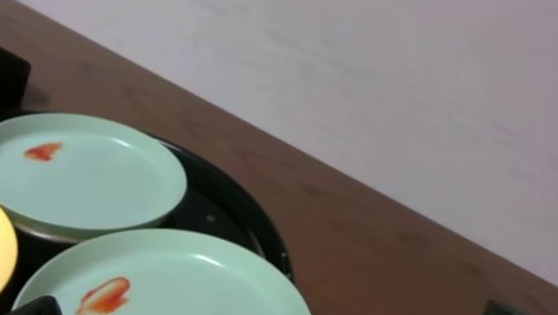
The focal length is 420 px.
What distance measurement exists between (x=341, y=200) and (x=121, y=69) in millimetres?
405

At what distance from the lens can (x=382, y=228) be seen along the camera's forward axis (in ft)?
1.749

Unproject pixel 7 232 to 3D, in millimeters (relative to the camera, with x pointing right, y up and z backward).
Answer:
(-190, -52, -283)

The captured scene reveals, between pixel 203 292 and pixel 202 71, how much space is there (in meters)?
0.441

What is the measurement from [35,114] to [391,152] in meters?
0.454

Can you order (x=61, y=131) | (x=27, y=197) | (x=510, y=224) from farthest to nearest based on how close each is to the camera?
(x=510, y=224)
(x=61, y=131)
(x=27, y=197)

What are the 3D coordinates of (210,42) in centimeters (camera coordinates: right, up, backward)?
(-10.7, 17.8, -65.8)

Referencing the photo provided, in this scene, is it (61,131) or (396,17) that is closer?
(61,131)

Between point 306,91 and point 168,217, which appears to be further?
point 306,91

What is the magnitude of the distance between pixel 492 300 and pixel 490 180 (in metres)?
0.166

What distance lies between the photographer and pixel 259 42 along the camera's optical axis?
628 mm

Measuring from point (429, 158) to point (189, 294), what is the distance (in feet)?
1.349

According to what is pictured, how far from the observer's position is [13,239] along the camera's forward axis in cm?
27.8

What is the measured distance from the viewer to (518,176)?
0.559m

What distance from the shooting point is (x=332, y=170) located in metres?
0.631

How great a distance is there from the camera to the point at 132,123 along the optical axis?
0.526 m

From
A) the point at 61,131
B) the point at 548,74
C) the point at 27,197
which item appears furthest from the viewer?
the point at 548,74

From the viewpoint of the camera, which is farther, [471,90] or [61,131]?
[471,90]

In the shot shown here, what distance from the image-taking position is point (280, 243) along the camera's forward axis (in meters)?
0.395

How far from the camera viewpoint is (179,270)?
324mm

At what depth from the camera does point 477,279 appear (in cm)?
51.1

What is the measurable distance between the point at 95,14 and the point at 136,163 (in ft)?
1.358

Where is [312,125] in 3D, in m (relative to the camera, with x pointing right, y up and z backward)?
(0.050, 0.048, -0.638)
